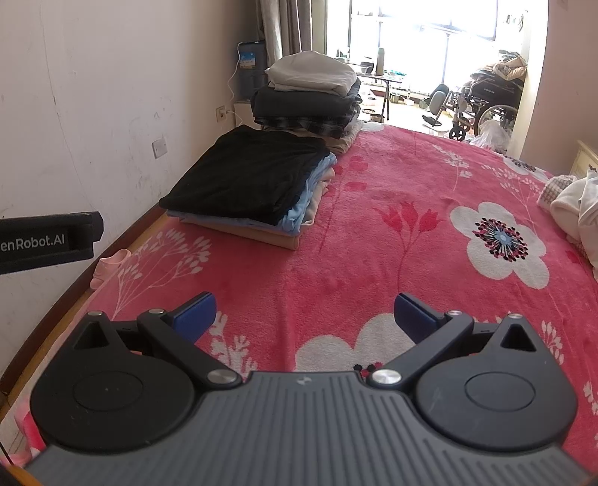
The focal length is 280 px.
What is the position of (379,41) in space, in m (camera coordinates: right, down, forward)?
(0.870, -2.203, 2.594)

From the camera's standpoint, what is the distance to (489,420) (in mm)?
37

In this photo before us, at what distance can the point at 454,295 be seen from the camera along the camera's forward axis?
357mm

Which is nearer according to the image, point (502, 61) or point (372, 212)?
point (372, 212)

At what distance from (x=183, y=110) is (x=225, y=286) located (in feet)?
4.083

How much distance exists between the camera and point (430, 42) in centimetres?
239.2

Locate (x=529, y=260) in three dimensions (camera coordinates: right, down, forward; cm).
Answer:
(42.4, 5.2, 40.0)

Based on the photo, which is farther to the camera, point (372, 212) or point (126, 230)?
point (126, 230)

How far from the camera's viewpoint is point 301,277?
0.387 m

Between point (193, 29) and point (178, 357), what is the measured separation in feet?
5.180

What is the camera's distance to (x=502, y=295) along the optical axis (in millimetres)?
348

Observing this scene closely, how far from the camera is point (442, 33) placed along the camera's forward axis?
7.428ft

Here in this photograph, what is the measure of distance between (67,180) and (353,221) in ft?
3.381

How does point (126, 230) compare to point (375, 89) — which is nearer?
point (126, 230)

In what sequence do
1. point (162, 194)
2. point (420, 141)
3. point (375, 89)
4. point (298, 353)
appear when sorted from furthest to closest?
1. point (375, 89)
2. point (162, 194)
3. point (420, 141)
4. point (298, 353)

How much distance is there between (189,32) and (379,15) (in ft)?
8.014

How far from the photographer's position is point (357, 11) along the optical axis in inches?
84.57

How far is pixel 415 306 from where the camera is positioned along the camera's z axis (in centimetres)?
10.8

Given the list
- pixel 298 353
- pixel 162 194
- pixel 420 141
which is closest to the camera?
pixel 298 353

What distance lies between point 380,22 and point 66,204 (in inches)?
132.08

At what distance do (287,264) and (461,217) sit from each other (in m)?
0.361

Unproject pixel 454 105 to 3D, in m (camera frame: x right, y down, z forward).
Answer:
(1.243, -1.051, 1.913)

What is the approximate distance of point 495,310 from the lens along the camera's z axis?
328 millimetres
